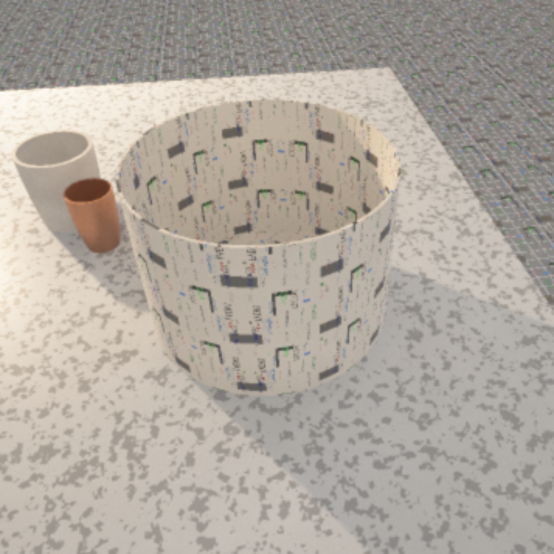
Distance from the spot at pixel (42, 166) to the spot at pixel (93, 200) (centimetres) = 7.1
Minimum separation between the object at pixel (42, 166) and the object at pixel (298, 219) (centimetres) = 13.1
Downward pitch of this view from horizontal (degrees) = 42
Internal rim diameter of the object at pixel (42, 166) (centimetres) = 7.7
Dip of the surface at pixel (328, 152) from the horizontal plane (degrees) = 90
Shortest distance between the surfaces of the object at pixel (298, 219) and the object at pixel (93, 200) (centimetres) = 7.8
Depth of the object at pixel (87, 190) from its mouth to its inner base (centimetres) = 6.6
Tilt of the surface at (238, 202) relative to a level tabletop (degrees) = 90
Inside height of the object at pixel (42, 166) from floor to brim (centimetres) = 8.5
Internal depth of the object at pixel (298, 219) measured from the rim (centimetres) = 16.3
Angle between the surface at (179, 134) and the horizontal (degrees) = 90
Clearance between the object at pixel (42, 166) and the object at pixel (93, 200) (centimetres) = 0.7
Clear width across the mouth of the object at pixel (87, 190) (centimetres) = 4.6
